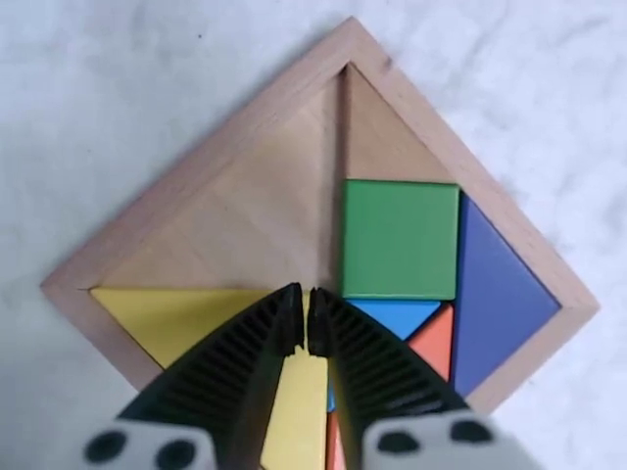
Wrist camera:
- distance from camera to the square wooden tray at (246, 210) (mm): 134
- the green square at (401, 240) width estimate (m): 0.035
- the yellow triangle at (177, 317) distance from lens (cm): 13.2
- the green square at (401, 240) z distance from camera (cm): 13.2
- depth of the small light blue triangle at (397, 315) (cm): 13.3
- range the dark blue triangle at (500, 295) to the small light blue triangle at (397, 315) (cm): 3.3
